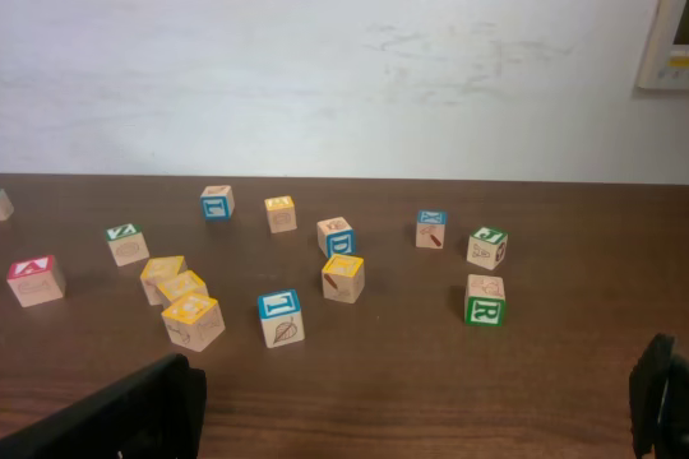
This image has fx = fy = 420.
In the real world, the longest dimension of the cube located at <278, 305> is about 0.041 metres.
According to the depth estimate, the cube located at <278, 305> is 0.324 metres from the camera.
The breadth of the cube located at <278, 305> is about 0.029 metres.
